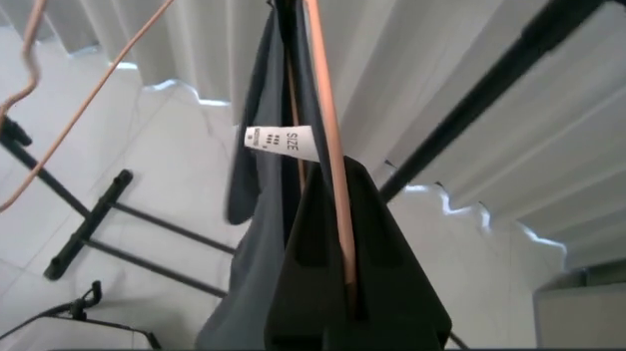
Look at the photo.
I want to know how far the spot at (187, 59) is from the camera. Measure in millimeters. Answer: About 1287 millimeters
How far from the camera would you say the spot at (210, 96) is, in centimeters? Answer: About 138.3 centimeters
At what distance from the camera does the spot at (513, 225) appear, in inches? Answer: About 58.2 inches
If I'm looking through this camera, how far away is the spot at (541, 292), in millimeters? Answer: About 1339 millimeters
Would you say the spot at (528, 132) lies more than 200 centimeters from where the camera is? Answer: No
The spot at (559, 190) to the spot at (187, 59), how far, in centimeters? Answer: About 150.5 centimeters
